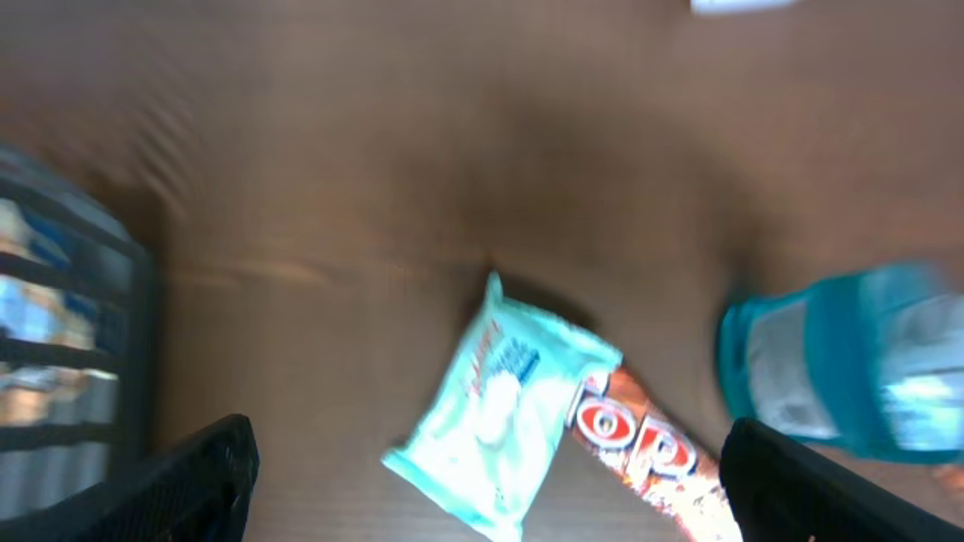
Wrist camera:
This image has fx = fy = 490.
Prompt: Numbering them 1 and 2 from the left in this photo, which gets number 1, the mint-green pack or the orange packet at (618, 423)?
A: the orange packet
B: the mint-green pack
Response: B

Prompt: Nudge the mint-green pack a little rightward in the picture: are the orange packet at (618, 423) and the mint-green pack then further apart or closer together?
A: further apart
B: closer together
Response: B

